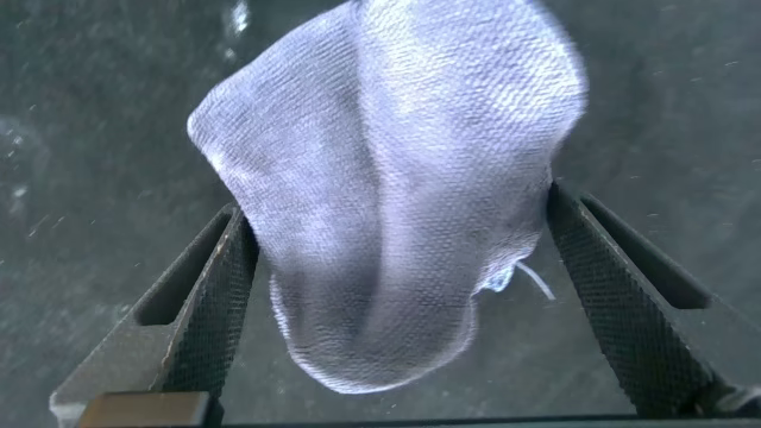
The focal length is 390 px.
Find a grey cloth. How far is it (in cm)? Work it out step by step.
Pixel: (378, 136)
Opposite edges: (260, 246), (584, 96)
Size in the image = √((584 - 260)² + (246 - 96)²) = 357 px
True size ≈ 8.2 cm
Distance = focal length × true size / size in the image = 390 × 8.2 / 357 = 9.0 cm
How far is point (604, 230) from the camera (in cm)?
9.3
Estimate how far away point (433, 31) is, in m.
0.075
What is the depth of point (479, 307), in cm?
15.0
